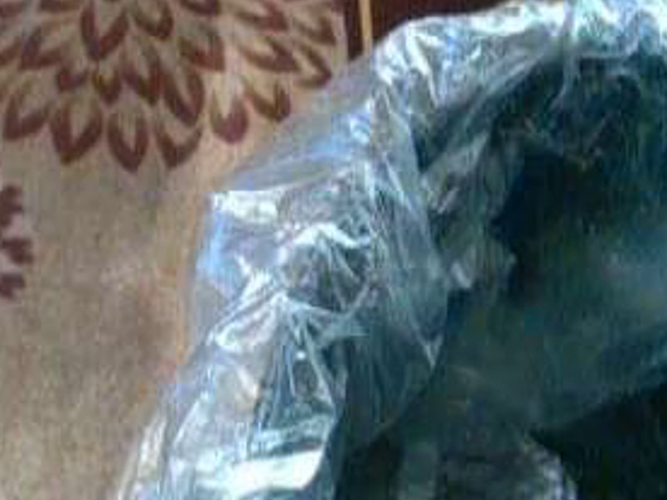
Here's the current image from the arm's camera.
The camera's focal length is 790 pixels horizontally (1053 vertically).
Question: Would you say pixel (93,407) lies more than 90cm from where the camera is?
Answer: nope

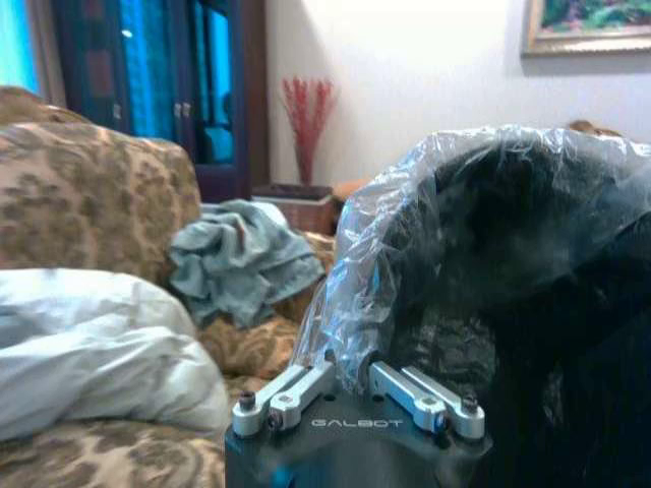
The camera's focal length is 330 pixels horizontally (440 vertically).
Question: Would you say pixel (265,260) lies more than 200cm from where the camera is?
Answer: nope

